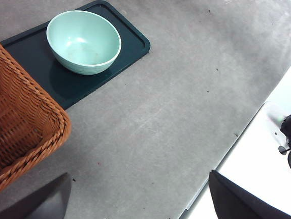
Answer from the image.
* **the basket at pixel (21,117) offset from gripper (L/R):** left: 18.2 cm
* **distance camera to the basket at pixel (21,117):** 35.0 cm
